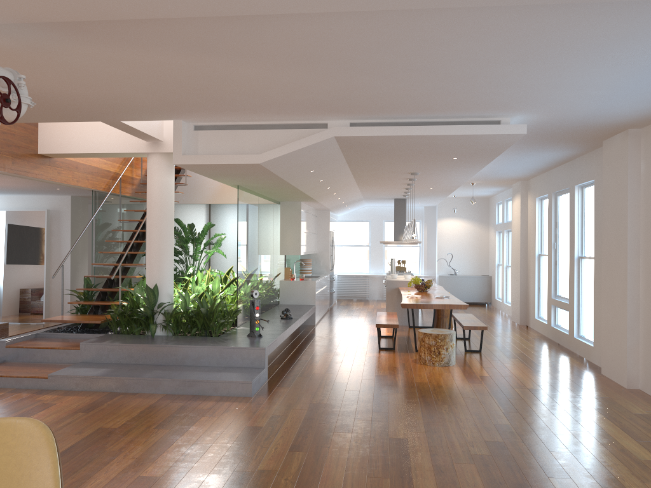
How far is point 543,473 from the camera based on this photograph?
3.67 meters

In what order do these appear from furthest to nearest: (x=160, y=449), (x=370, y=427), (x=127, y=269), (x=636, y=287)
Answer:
(x=127, y=269), (x=636, y=287), (x=370, y=427), (x=160, y=449)

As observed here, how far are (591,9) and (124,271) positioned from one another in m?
6.91

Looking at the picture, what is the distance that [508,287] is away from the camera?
493 inches

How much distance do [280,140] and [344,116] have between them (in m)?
0.70

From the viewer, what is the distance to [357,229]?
15493mm

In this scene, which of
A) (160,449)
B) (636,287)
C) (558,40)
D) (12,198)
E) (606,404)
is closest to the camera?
(558,40)

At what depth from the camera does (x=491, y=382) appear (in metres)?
6.11

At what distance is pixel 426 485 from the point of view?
3.46 m

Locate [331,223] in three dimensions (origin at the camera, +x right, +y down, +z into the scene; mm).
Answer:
(142, -469, 13210)

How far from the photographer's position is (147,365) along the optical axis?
610 cm

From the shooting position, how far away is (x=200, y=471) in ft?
12.0

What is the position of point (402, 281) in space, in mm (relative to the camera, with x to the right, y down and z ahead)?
(1423, 685, 10389)

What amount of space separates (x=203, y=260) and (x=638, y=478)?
8.92 meters

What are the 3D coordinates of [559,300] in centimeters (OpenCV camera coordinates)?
(359, 86, 864)

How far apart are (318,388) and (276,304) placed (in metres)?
4.47

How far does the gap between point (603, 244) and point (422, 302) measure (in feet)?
7.72

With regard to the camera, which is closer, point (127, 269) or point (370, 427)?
point (370, 427)

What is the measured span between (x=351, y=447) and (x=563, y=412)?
2.14m

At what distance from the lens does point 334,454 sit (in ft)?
13.0

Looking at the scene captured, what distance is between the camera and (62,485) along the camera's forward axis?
2258mm

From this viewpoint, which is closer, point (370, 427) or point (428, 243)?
point (370, 427)
